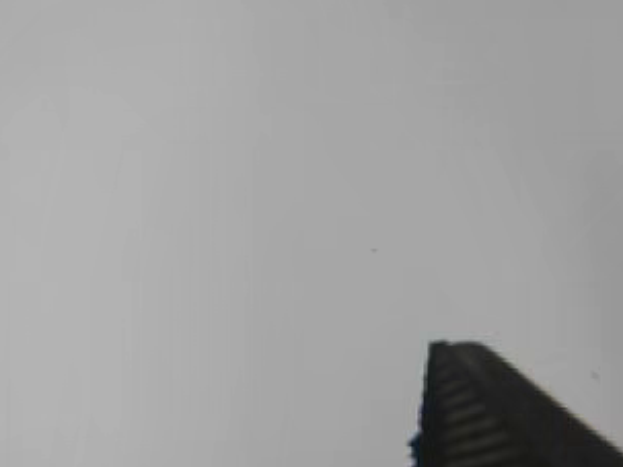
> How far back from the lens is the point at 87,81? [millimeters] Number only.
450
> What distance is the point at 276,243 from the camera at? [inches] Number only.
16.3
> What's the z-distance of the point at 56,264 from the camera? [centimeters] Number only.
39.4
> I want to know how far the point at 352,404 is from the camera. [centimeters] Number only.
37.7
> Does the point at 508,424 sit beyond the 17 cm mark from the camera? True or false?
False
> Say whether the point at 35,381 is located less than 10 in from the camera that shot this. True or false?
False
